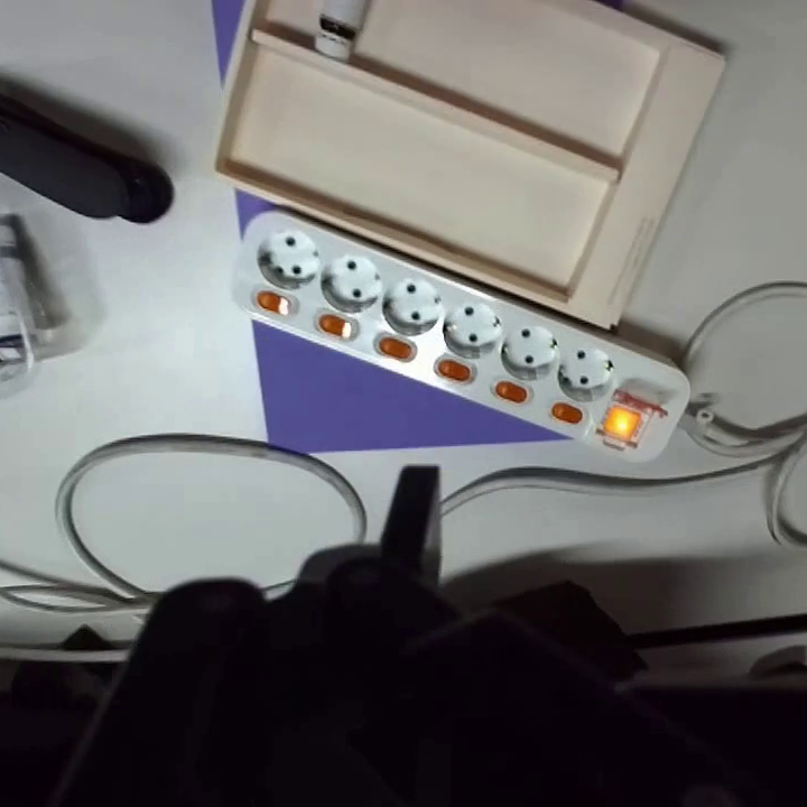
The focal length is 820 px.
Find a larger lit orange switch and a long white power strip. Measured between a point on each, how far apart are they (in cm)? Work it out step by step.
Larger lit orange switch: at (622, 423), depth: about 57.4 cm
Long white power strip: at (436, 341), depth: about 55.0 cm
Difference across the image: about 13.9 cm
Depth difference = 57.4 - 55.0 = 2.4 cm
Total distance = sqrt(difference across the image^2 + depth difference^2) = sqrt(13.9^2 + 2.4^2) = 14.1 cm
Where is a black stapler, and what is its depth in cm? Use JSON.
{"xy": [54, 157], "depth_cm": 50.6}
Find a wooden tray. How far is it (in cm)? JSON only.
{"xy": [417, 169], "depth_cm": 54.8}
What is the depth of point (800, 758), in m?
0.09
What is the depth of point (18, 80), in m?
0.52
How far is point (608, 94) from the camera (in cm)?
53.9
